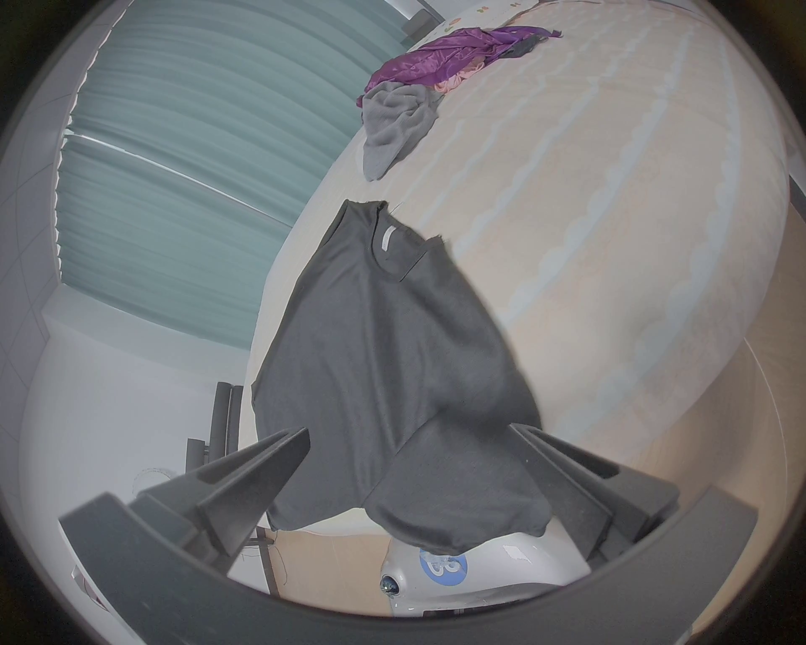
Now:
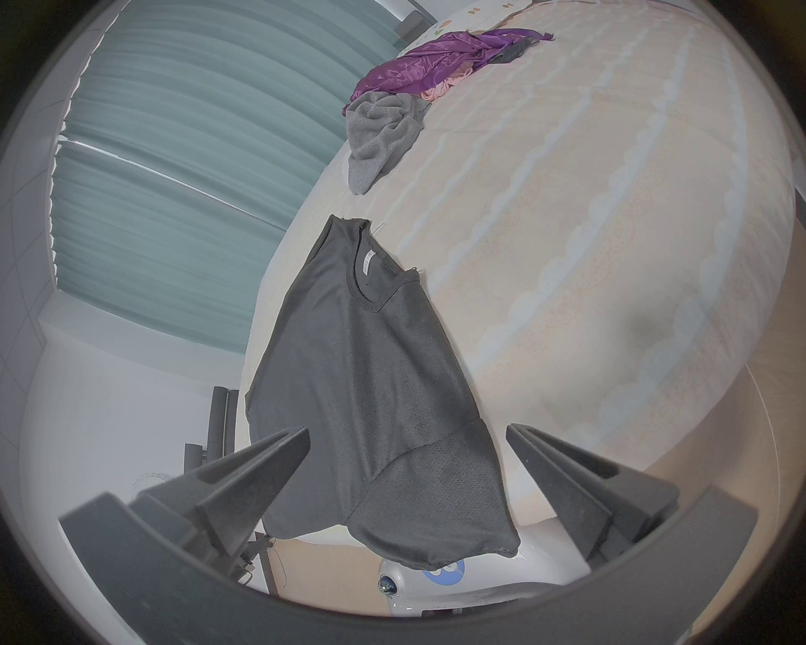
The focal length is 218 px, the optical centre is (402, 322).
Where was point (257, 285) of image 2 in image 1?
[263, 280]
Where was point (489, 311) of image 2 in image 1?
[518, 268]
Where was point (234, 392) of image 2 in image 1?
[238, 388]
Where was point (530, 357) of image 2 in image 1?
[564, 305]
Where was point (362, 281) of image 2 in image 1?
[381, 257]
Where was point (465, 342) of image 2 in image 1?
[496, 299]
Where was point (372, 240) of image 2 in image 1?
[390, 218]
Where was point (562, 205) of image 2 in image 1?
[580, 174]
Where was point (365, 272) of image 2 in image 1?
[385, 248]
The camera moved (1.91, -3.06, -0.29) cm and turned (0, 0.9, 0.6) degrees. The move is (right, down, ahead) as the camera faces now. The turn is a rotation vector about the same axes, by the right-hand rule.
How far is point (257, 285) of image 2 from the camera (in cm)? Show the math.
In image 1: (263, 280)
Lens distortion: too large to triangulate
Depth ~ 171.0 cm
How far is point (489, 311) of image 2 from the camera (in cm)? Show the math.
In image 1: (518, 268)
Lens distortion: too large to triangulate
Depth ~ 14.2 cm
